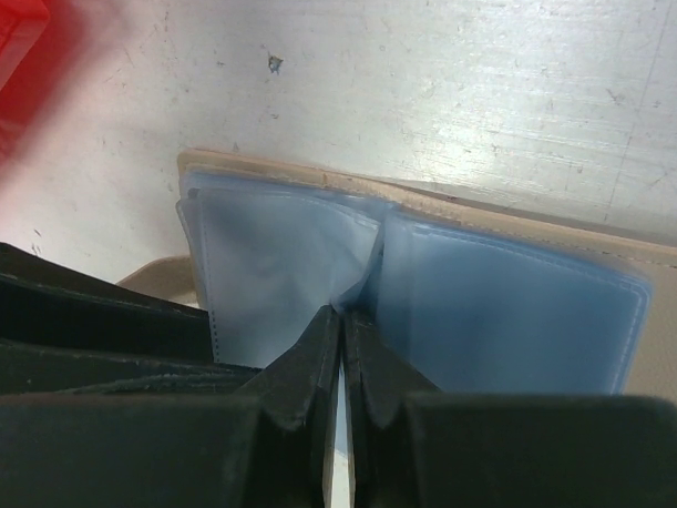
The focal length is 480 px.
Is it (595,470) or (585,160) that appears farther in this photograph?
(585,160)

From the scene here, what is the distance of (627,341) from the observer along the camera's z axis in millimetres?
106

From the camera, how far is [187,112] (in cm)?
15.8

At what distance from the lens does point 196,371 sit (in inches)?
4.94

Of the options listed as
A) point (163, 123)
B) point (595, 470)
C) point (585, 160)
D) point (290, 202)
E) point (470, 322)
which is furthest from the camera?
point (163, 123)

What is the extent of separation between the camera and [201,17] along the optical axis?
14.0 cm

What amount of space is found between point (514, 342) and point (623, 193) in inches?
1.68

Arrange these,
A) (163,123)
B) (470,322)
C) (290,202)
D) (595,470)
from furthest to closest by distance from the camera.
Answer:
(163,123) → (290,202) → (470,322) → (595,470)

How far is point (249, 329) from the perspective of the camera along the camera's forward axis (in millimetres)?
161

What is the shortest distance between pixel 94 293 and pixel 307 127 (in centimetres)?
7.4

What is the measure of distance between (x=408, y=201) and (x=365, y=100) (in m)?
0.028

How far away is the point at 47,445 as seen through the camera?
3.2cm

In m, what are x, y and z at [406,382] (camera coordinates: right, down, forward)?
(0.012, 0.023, 0.086)

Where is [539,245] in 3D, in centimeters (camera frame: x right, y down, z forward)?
(4.7, -0.2, 11.1)

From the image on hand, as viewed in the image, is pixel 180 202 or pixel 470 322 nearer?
pixel 470 322

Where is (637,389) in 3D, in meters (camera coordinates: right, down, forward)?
(0.071, 0.032, 0.111)

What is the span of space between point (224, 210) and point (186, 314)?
0.116ft

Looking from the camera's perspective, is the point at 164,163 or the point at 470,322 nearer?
the point at 470,322

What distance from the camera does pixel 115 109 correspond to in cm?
17.7

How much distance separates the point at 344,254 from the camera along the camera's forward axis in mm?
137

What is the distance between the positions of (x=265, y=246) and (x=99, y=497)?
0.123 meters

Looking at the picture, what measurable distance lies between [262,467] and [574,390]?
4.05 inches

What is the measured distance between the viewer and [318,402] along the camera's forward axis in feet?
0.252
